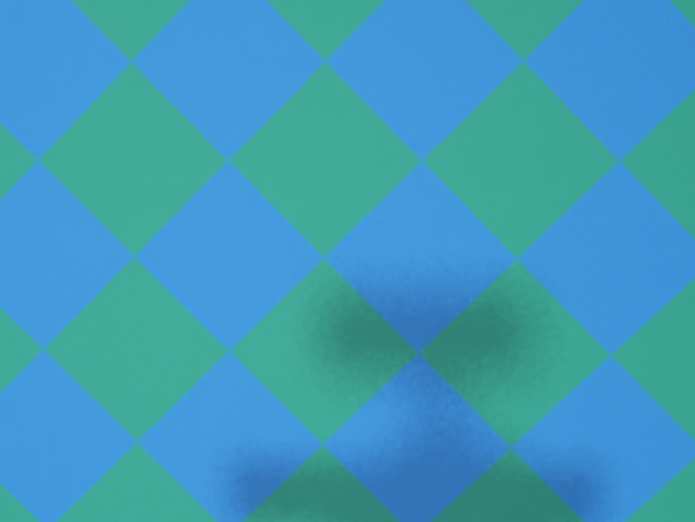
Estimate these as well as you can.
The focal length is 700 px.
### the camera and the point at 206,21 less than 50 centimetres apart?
yes

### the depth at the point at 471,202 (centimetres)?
26.6 centimetres.

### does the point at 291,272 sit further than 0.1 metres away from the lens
yes

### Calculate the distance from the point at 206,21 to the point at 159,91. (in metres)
Roughly 0.031 metres.

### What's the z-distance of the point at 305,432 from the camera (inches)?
Looks like 10.5 inches.

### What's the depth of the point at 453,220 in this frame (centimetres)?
About 26.6 centimetres.

